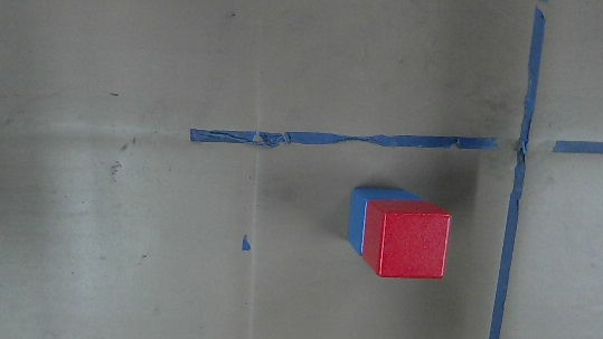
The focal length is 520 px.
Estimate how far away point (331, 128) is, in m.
0.445
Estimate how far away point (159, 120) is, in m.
0.441
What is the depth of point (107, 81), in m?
0.433
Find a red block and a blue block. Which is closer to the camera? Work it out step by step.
Red block: at (405, 231), depth ≈ 36.5 cm
Blue block: at (364, 195), depth ≈ 43.1 cm
Compare the depths: 36.5 < 43.1
Answer: red block
